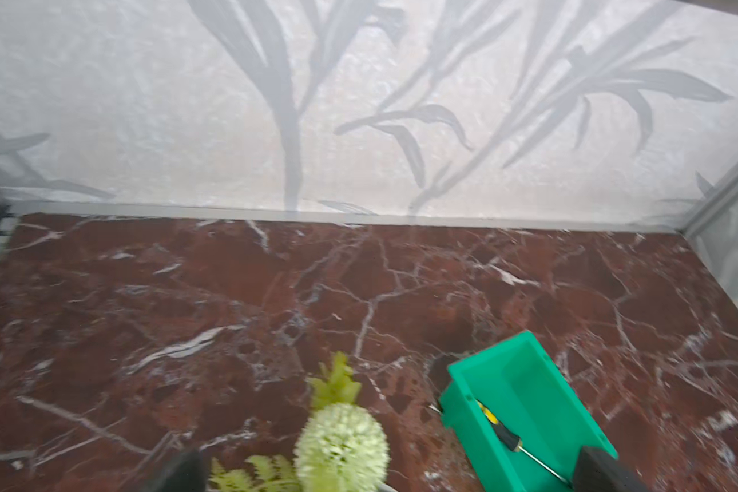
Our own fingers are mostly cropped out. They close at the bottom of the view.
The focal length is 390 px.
Prompt: Camera view: the bin near (466, 422) left or right of the gripper?
Response: right

Prompt: What forward advance puts the fingertips level with the bin near (466, 422)? Say it as you would aloud.
Response: twenty-three centimetres

